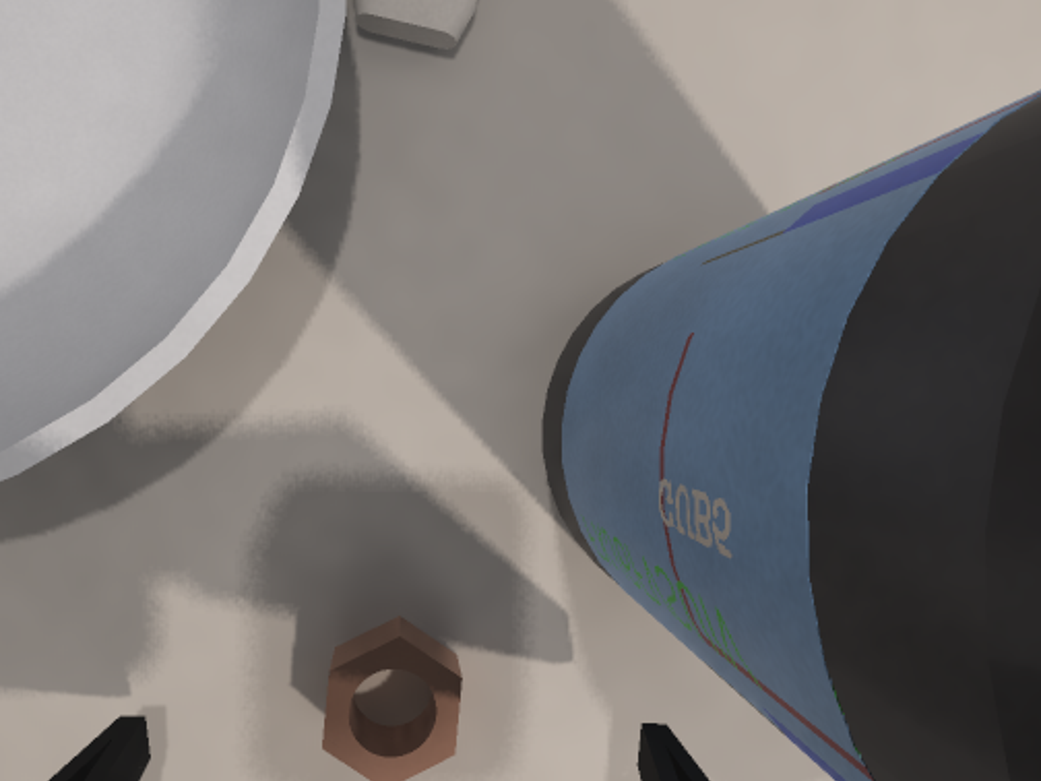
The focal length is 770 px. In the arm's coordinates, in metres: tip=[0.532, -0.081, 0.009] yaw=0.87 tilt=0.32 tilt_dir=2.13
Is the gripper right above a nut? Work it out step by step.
Nut: pixel (393, 742)
Where the gripper would land: (394, 699)
Gap right in the image ≈ 0.000 m
Gap up in the image ≈ -0.004 m
Image right, in the arm's axes = (cos(yaw), sin(yaw)) = (cos(0.87), sin(0.87)) = (0.645, 0.764)
Image up, in the arm's axes = (-sin(yaw), cos(yaw)) = (-0.764, 0.645)
Move = gap right × image right + gap up × image up = 0.000 × (0.645, 0.764) + (-0.004) × (-0.764, 0.645) = (0.003, -0.003) m
New position = tip + move = (0.532, -0.081) + (0.003, -0.003) = (0.535, -0.084) m
Distance to move = √(0.003² + (-0.003)²) = 0.004 m
Lined up (within 0.02 m)? 0.004 < 0.02, so yes
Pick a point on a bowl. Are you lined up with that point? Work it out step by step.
Bowl: pixel (44, 153)
Where the gripper would land: (394, 699)
Gap right in the image ≈ -0.053 m
Gap up in the image ≈ 0.083 m
Image right, in the arm's axes = (cos(yaw), sin(yaw)) = (cos(0.87), sin(0.87)) = (0.645, 0.764)
Image up, in the arm's axes = (-sin(yaw), cos(yaw)) = (-0.764, 0.645)
Move = gap right × image right + gap up × image up = -0.053 × (0.645, 0.764) + 0.083 × (-0.764, 0.645) = (-0.098, 0.013) m
New position = tip + move = (0.532, -0.081) + (-0.098, 0.013) = (0.434, -0.068) m
Distance to move = √((-0.098)² + 0.013²) = 0.099 m
Lined up (within 0.02 m)? 0.099 ≥ 0.02, so no
